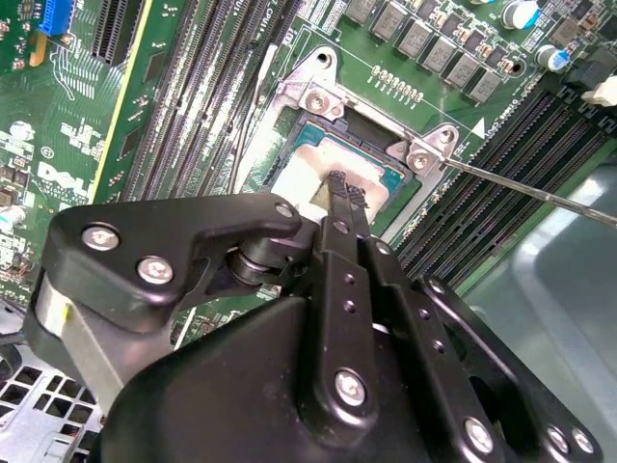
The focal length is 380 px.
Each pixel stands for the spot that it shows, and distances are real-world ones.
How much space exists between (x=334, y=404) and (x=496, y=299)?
145 mm

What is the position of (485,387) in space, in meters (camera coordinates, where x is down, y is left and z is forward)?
(0.039, -0.044, 0.094)

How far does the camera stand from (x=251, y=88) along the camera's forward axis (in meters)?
0.141

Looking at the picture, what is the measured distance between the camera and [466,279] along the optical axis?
18.6cm

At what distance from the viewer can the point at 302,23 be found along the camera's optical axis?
130 millimetres

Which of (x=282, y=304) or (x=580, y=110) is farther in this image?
(x=580, y=110)

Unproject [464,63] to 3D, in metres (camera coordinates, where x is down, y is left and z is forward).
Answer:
(-0.057, -0.054, 0.129)

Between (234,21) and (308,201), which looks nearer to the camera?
(234,21)

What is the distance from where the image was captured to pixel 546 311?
0.153 metres

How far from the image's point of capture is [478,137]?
150 mm

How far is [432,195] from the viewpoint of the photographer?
164 mm

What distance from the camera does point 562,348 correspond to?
0.140 m

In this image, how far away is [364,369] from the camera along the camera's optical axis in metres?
0.067

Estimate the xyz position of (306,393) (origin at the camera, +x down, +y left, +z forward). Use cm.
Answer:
(2.7, 0.0, 6.2)

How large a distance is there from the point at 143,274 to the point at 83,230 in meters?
0.015

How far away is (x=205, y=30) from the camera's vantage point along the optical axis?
0.131m

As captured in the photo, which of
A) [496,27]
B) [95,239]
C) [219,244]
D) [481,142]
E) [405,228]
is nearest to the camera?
[95,239]

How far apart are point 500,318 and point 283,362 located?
137mm

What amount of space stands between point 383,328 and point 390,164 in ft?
0.261

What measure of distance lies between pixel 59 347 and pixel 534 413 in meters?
0.098

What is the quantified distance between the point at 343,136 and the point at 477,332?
0.275ft

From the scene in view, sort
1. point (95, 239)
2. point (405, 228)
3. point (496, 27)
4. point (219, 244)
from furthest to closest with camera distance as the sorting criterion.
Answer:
point (405, 228) > point (496, 27) > point (219, 244) > point (95, 239)
